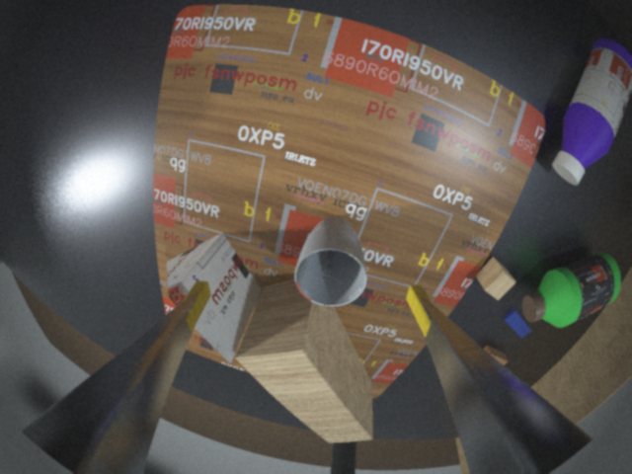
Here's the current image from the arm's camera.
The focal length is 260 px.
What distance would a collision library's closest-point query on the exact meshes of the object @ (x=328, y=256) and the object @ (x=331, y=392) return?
around 0.8 inches
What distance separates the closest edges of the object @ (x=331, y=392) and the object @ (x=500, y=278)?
around 5.9 inches
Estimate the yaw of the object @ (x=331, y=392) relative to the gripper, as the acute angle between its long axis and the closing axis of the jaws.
around 66°
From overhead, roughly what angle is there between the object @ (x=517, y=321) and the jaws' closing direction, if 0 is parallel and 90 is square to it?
around 35°
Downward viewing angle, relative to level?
around 62°
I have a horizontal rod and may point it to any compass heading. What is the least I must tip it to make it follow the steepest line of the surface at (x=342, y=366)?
around 90°
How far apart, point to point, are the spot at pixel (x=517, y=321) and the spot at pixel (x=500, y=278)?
around 4.9 inches
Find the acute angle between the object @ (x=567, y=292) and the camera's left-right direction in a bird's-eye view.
around 15°
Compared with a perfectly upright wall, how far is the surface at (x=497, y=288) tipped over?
around 89°
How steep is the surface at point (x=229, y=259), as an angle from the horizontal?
around 90°
